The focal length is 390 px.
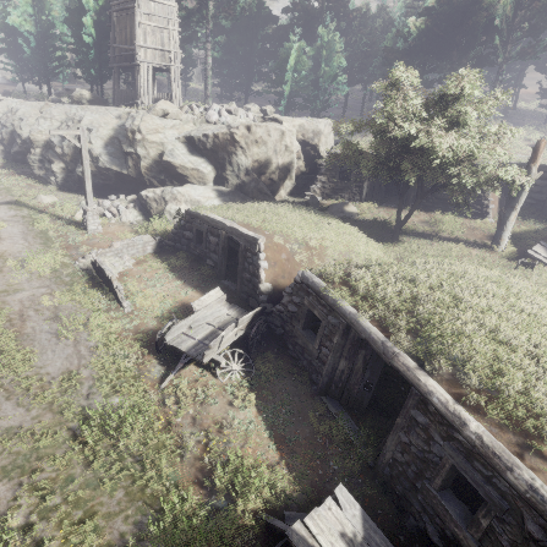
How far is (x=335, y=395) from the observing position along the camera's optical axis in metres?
11.1

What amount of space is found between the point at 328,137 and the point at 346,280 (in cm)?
1907

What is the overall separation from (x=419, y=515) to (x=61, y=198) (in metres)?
22.9

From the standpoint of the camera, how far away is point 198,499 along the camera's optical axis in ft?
26.7

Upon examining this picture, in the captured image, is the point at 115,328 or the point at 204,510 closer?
the point at 204,510

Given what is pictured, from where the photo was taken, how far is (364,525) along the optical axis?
7.50 m

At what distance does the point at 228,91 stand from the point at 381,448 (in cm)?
3998

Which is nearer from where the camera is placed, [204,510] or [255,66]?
[204,510]

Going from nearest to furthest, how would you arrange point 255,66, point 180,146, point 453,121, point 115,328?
point 115,328, point 453,121, point 180,146, point 255,66

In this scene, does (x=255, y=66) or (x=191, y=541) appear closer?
(x=191, y=541)

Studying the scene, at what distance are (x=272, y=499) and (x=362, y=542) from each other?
193cm

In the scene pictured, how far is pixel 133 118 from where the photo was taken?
21.1m

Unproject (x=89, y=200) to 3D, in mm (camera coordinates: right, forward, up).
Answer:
(-8817, 18167, 3520)

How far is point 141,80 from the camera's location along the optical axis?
25742 mm

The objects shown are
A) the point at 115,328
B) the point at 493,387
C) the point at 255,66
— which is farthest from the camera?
the point at 255,66

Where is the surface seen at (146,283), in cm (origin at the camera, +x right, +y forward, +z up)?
(-509, 1524, -39)

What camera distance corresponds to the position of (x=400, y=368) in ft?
28.4

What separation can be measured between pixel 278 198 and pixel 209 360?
15238mm

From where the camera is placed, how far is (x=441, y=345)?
865 centimetres

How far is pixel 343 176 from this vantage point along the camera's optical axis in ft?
91.3

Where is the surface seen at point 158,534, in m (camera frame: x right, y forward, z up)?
(-2.13, 7.04, -4.79)

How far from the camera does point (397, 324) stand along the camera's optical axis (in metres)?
9.54

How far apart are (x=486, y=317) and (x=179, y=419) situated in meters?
7.83
